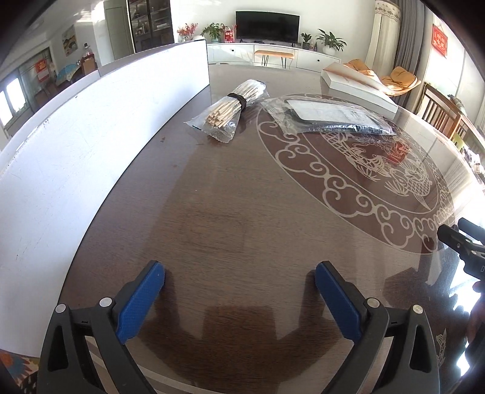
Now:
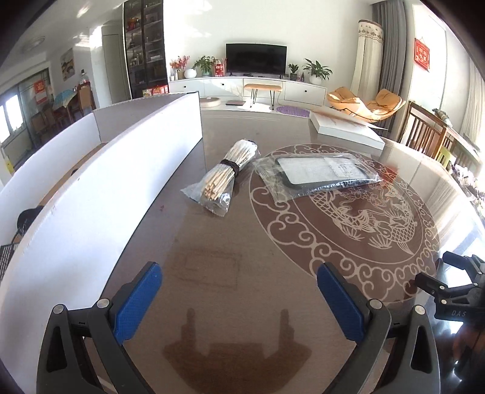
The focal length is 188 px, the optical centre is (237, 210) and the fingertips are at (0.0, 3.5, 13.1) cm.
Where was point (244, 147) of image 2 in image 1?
[252, 85]
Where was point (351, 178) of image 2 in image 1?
[364, 125]
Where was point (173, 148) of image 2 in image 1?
[177, 85]
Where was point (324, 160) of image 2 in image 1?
[336, 106]
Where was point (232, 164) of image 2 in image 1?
[239, 97]
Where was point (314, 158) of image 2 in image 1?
[325, 103]
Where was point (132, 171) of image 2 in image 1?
[134, 98]
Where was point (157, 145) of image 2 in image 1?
[161, 79]
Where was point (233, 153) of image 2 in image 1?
[240, 89]
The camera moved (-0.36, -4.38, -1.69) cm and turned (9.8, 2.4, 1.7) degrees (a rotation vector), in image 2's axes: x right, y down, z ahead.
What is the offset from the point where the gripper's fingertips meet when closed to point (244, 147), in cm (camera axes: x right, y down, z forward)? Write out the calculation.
Match in image 1: (252, 85)
Lens distortion: too large to triangulate
Estimated depth ≈ 26.7 cm
Right of the camera ≈ 1.0 cm
Down from the camera ≈ -9.4 cm
Offset = (right, down, depth) - fingertips = (1.0, -9.4, 26.7) - (0.0, 3.5, 13.1) = (1.0, -12.9, 13.6) cm
Is that point where the fingertips would close? no
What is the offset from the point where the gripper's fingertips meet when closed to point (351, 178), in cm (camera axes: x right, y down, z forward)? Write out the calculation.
Match in image 1: (364, 125)
Lens distortion: too large to triangulate
Estimated depth ≈ 25.2 cm
Right of the camera ≈ 17.9 cm
Down from the camera ≈ -5.0 cm
Offset = (right, down, depth) - fingertips = (17.9, -5.0, 25.2) - (0.0, 3.5, 13.1) = (17.9, -8.5, 12.1) cm
Is that point where the fingertips would close? no
